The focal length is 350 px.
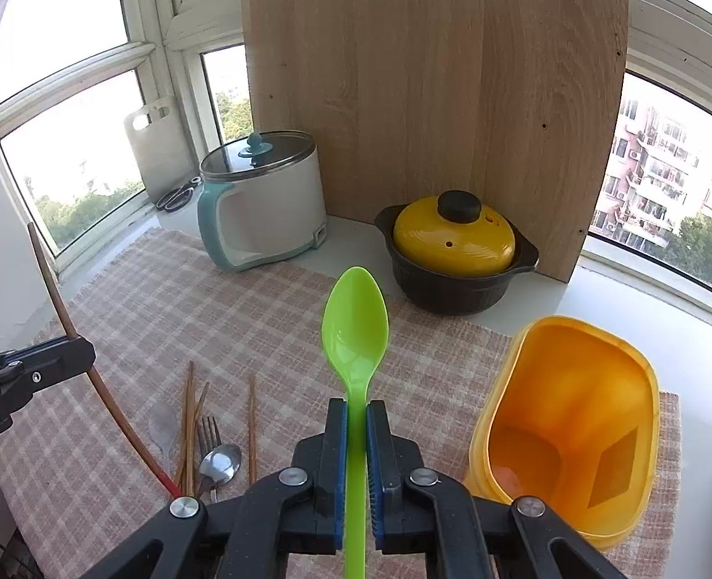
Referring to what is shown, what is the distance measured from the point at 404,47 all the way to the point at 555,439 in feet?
1.572

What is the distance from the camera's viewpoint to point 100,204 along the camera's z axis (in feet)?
2.054

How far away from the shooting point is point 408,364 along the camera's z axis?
35.8 cm

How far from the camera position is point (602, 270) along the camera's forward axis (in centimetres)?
45.6

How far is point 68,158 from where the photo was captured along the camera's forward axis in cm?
51.4

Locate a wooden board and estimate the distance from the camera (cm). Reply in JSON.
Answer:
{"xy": [432, 93], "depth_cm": 39.1}

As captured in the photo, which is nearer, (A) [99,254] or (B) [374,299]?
(B) [374,299]

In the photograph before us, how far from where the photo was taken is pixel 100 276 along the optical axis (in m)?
0.524

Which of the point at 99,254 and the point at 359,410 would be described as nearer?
the point at 359,410

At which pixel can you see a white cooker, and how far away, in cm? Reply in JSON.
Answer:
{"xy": [265, 201], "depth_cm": 42.7}

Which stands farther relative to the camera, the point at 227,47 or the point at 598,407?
the point at 227,47

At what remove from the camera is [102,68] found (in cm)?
45.8

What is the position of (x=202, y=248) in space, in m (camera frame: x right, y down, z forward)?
(-0.255, -0.071, 0.543)

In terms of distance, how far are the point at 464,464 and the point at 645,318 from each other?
368mm

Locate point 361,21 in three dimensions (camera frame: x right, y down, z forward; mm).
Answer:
(9, -360, 366)

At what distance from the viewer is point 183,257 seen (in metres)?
0.531

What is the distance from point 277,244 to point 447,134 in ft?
0.904

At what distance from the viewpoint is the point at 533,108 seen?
0.339m

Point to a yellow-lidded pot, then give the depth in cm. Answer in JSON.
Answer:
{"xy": [455, 252], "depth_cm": 35.1}

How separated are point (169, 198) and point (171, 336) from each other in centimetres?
44.5
